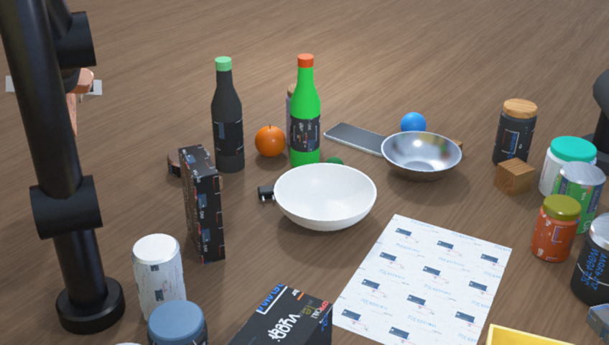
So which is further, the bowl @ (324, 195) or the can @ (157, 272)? The bowl is the more distant one.
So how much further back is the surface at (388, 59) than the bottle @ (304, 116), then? Something like 22.3 inches.
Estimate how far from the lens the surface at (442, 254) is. Estimated at 40.5 inches.
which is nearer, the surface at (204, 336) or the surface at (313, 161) The surface at (204, 336) sits closer.
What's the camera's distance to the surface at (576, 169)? Approximately 41.2 inches.
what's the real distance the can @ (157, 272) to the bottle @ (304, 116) Just about 18.7 inches.
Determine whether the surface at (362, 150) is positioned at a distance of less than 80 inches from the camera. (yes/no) yes
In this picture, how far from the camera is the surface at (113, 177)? Looks like 48.0 inches.
